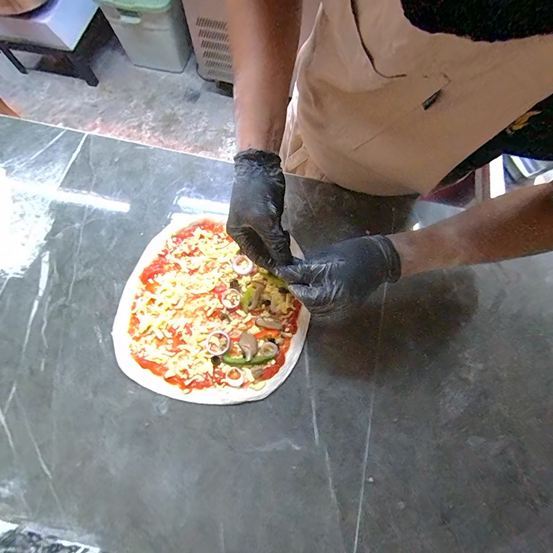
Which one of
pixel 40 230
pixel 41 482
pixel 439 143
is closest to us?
pixel 439 143

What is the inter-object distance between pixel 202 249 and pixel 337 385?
301 mm

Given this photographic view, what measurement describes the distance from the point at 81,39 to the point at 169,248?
209.1cm

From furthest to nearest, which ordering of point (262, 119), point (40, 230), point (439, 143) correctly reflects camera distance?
point (40, 230) > point (262, 119) > point (439, 143)

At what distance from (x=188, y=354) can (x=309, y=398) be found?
7.42 inches

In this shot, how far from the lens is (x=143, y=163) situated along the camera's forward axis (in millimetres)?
514

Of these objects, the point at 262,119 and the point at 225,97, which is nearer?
the point at 262,119

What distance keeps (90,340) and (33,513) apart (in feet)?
0.73

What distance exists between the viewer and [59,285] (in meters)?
0.45

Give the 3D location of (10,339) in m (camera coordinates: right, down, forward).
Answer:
(-0.403, 0.095, 0.418)

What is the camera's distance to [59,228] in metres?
0.47

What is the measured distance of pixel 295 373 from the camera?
411mm

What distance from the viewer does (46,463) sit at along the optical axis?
37.0 cm

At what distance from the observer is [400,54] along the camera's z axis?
0.20m

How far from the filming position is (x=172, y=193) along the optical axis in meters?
0.50

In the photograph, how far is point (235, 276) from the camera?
444 millimetres

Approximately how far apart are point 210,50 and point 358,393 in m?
1.86

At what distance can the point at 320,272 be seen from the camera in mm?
318

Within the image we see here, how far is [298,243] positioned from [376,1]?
12.41 inches

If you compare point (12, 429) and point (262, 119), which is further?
point (12, 429)

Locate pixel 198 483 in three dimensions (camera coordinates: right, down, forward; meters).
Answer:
(-0.104, 0.275, 0.367)

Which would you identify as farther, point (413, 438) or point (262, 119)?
point (413, 438)

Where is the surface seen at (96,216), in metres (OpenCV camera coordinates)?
(-0.316, -0.105, 0.483)
